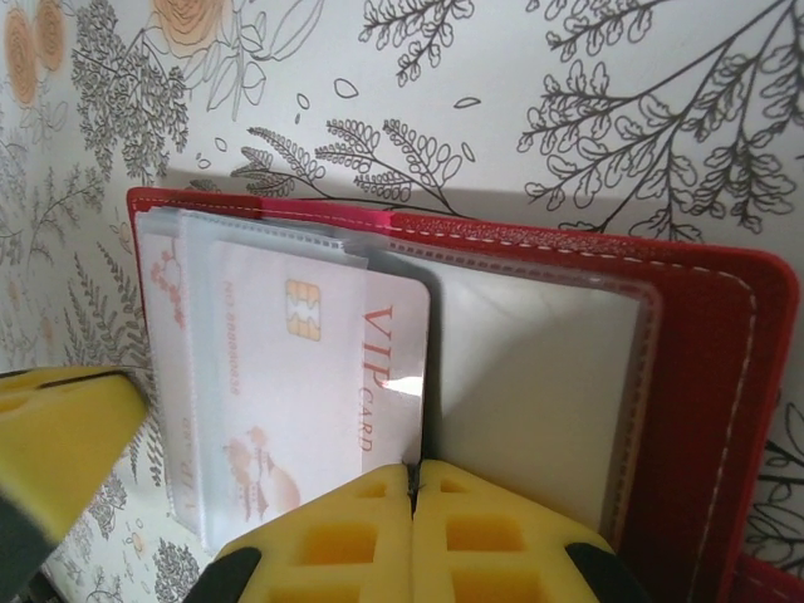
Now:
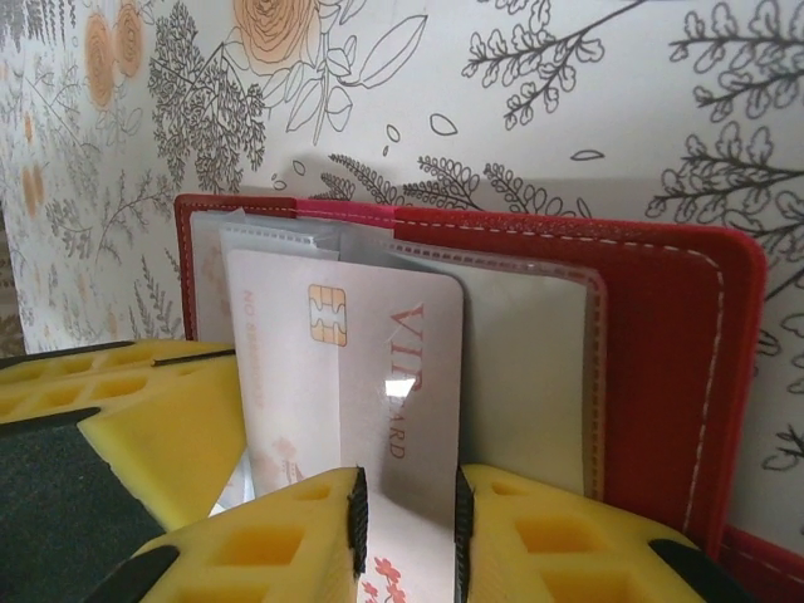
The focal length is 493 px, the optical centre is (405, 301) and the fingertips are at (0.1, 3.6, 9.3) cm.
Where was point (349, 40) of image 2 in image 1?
[259, 17]
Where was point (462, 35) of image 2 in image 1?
[357, 4]
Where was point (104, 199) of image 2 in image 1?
[33, 199]
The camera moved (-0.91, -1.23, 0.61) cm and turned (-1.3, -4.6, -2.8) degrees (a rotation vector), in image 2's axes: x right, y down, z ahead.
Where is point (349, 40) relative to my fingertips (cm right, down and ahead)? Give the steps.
Same point in image 1: (259, 17)
Lens distortion: small
With the camera's turn undone = (259, 17) rotated by (1.3, 4.6, 2.8) degrees = (314, 2)
Disparity in y = 2 − 40 = -38 px
Pixels from centre = 2 − 301 = -299 px
Depth = (focal length × move down − pixels from centre × move ahead) / disparity = (493 × (-1.23) − (-299) × 0.61) / (-38) = (-606.39 − (-182.39)) / (-38) = -424 / (-38) = 11.2 cm
Right of the camera = (x − centre x) × depth / focal length = (349 − 405) × 11.2 / 493 = -1.3 cm
Down from the camera = (y − centre y) × depth / focal length = (40 − 301) × 11.2 / 493 = -5.9 cm
From the fingertips = (right, down, depth) − fingertips = (-1.3, -5.9, 11.2) − (0.1, 3.6, 9.3) = (-1.4, -9.5, 1.9) cm
Between the fingers? no
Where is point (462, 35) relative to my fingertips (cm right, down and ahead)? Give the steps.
Same point in image 1: (357, 4)
Lens distortion: small
With the camera's turn undone = (357, 4) rotated by (1.3, 4.6, 2.8) degrees = (411, -11)
Disparity in x = 411 − 462 = -51 px
Pixels from centre = 411 − 405 = 6 px
Depth = (focal length × move right − pixels from centre × move ahead) / disparity = (493 × (-0.91) − 6 × 0.61) / (-51) = (-448.63 − 3.66) / (-51) = -452.29 / (-51) = 8.9 cm
Right of the camera = (x − centre x) × depth / focal length = (462 − 405) × 8.9 / 493 = 1.0 cm
Down from the camera = (y − centre y) × depth / focal length = (35 − 301) × 8.9 / 493 = -4.8 cm
From the fingertips = (right, down, depth) − fingertips = (1.0, -4.8, 8.9) − (0.1, 3.6, 9.3) = (0.9, -8.4, -0.4) cm
Between the fingers? no
